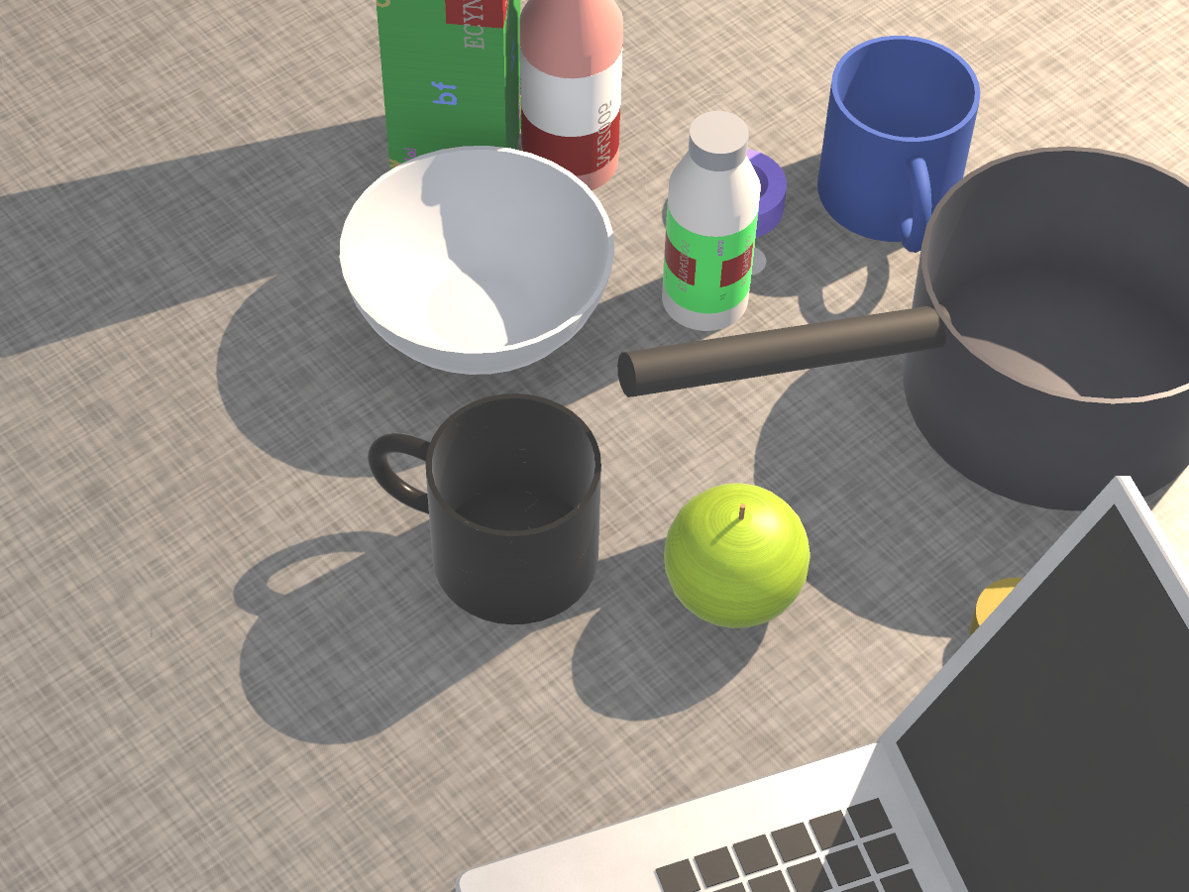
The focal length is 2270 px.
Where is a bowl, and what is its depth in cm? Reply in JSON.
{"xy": [477, 258], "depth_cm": 125.8}
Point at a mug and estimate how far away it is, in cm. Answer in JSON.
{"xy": [507, 489], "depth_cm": 116.8}
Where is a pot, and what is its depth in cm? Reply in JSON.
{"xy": [1036, 304], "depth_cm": 124.7}
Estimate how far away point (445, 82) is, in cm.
121.7
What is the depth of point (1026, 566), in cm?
115.0
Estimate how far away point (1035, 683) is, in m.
0.989
